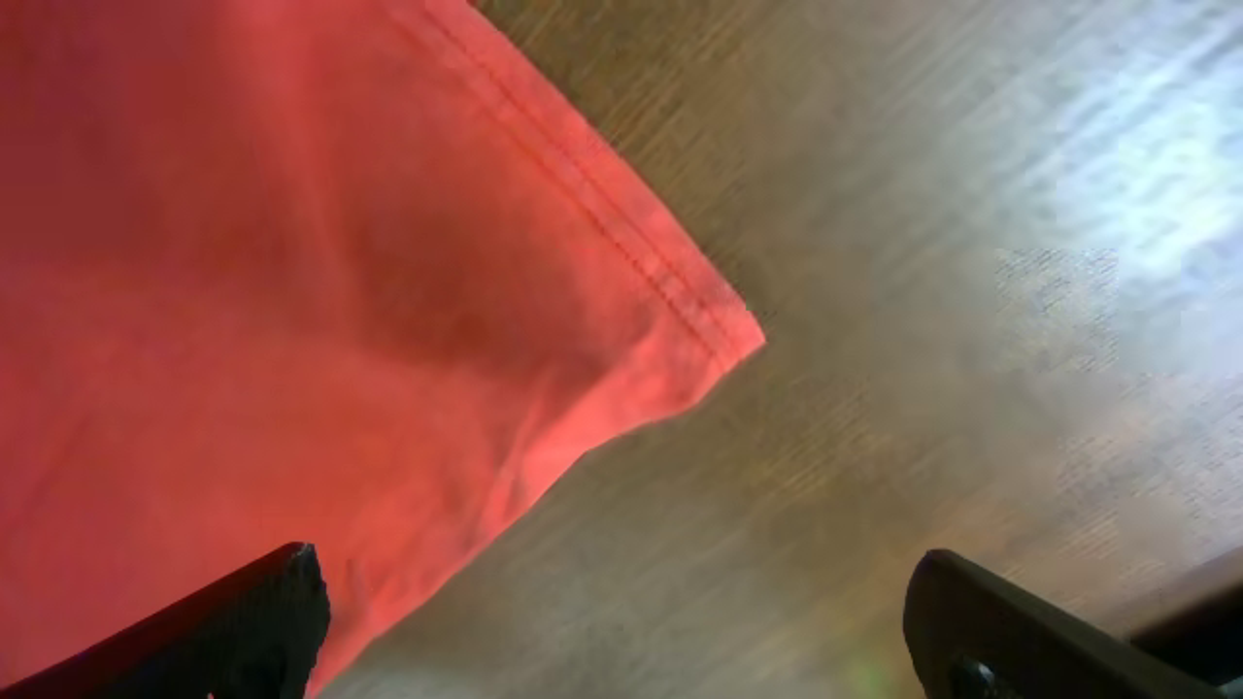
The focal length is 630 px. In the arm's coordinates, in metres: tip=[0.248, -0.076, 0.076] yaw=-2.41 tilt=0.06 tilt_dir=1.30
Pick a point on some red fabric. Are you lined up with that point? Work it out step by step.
Red fabric: at (360, 294)
Spot straight below the gripper: (634, 330)
Error right in the picture ≈ -0.076 m
Error up in the picture ≈ 0.009 m
Picture right, in the arm's axes = (cos(yaw), sin(yaw)) = (cos(-2.41), sin(-2.41)) = (-0.744, -0.668)
Picture up, in the arm's axes = (-sin(yaw), cos(yaw)) = (0.668, -0.744)
Move = error right × picture right + error up × picture up = -0.076 × (-0.744, -0.668) + 0.009 × (0.668, -0.744) = (0.063, 0.044) m
New position = tip + move = (0.248, -0.076) + (0.063, 0.044) = (0.311, -0.032) m
Distance to move = √(0.063² + 0.044²) = 0.077 m
Lined up (within 0.02 m)? 0.077 ≥ 0.02, so no
